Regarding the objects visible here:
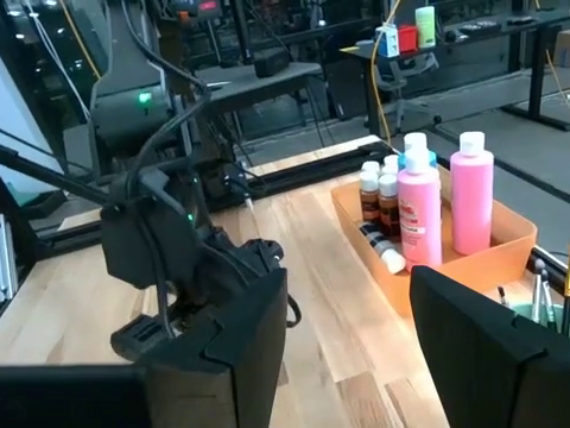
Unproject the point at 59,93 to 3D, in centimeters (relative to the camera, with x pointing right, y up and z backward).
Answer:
(-191.7, 103.3, -344.9)

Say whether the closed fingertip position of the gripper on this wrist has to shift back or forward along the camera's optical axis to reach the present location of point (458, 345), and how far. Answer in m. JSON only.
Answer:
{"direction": "back", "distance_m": 0.033}

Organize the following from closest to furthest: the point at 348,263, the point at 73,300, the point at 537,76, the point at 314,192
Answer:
the point at 348,263 < the point at 73,300 < the point at 314,192 < the point at 537,76

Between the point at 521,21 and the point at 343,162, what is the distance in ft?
7.586

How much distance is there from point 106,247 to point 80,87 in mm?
3740

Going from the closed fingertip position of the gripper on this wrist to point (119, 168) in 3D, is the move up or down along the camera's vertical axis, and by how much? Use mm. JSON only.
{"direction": "up", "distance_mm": 55}

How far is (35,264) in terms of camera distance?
756 millimetres

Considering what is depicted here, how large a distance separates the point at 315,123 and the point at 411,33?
1.796 m

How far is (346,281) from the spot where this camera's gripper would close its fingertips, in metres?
0.419

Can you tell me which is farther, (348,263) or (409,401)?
(348,263)

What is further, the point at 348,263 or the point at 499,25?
the point at 499,25

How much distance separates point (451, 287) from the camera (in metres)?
0.085

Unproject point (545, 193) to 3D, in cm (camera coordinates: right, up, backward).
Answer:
(144.4, 11.5, -199.8)

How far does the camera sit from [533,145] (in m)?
2.480

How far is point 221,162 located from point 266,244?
37.4 centimetres

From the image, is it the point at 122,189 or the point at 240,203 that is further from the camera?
the point at 240,203

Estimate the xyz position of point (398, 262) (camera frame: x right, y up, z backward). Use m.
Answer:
(0.148, -0.062, -0.487)

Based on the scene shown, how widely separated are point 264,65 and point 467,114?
8.788 feet

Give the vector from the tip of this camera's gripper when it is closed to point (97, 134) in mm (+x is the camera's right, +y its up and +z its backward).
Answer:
(-168, 81, -210)

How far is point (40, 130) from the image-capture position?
10.800 ft

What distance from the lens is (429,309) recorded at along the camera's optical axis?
8.8 centimetres

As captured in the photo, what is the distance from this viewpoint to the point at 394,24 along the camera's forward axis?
7.204 ft

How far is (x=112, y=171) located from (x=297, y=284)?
0.297 meters

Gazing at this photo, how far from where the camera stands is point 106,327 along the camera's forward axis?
21.57 inches

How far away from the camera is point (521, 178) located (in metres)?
2.170

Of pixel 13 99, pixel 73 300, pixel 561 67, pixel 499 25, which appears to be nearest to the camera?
pixel 73 300

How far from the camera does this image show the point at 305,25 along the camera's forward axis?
11.442 feet
